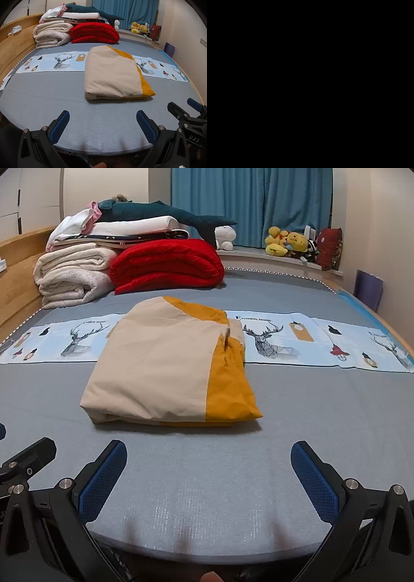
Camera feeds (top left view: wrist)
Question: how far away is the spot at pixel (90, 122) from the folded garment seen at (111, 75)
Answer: 19.8 cm

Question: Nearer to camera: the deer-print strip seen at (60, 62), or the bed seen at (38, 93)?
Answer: the bed

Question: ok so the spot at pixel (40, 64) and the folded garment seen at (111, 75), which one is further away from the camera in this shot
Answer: the spot at pixel (40, 64)

